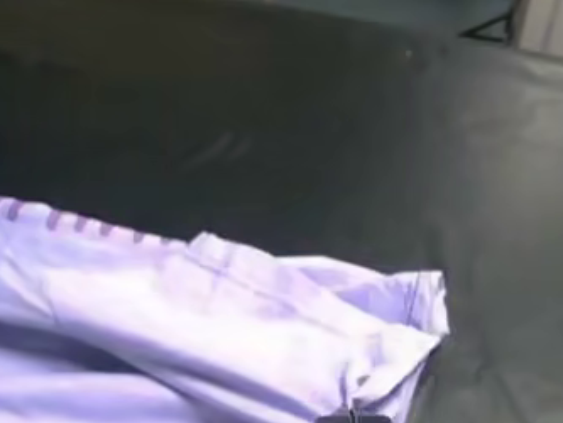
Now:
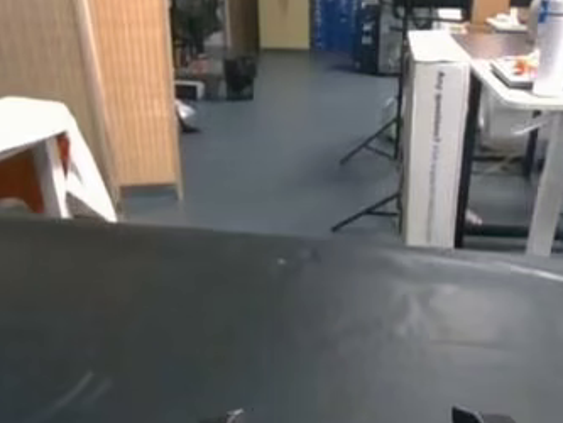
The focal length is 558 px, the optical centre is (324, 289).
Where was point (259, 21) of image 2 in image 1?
out of view
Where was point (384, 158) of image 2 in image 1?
out of view
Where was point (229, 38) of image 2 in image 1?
out of view
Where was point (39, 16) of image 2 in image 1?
out of view
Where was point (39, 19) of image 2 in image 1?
out of view
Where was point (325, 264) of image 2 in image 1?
[453, 62]
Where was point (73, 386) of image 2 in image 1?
[216, 145]
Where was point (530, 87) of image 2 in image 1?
out of view
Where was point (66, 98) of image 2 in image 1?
out of view
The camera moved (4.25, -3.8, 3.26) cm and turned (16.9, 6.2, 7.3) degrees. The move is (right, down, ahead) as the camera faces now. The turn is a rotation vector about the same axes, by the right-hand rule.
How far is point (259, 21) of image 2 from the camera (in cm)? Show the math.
Match in image 1: out of view, so can't triangulate
Depth: about 715.3 cm
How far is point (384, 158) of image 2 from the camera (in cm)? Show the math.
Match in image 1: out of view, so can't triangulate
Depth: about 341.8 cm
